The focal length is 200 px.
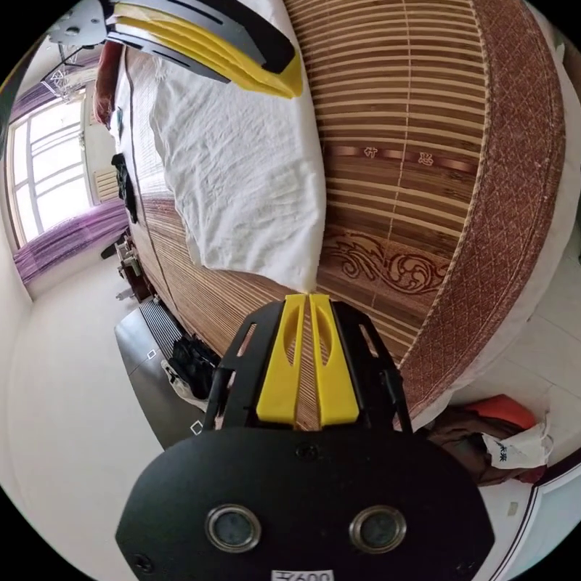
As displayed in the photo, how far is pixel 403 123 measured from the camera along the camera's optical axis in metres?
0.12

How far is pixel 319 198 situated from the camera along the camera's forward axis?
0.20 metres

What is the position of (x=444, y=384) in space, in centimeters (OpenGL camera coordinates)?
(19.7, -12.1, -20.0)

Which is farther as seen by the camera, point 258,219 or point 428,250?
point 258,219

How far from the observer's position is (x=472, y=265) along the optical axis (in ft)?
0.43

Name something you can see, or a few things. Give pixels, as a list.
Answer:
- white long sleeve (242, 172)

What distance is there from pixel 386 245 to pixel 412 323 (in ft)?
0.31

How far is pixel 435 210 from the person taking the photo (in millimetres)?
138

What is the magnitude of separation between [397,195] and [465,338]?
6.34 inches

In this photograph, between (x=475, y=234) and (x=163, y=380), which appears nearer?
(x=475, y=234)

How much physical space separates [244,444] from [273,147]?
270 millimetres

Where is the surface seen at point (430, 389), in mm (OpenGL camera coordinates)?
(190, -136, -219)

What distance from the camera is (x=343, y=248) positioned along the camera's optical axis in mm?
224

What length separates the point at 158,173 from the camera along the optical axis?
0.53m

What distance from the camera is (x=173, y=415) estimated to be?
1.20 m

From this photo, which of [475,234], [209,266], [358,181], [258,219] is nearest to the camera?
[475,234]

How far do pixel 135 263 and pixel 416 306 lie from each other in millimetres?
3012

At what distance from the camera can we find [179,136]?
1.093 ft
